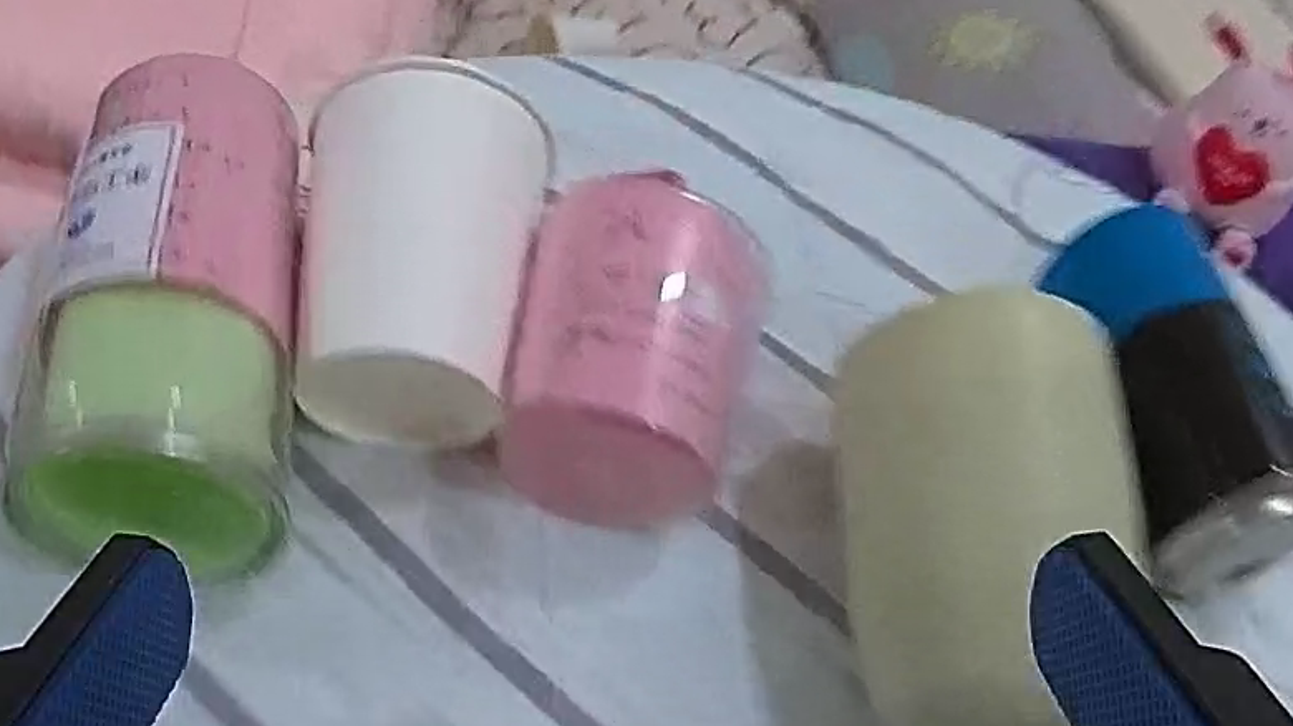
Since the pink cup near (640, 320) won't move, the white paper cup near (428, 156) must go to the right in the image to meet it.
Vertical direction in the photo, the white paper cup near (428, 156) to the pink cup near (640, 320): down.
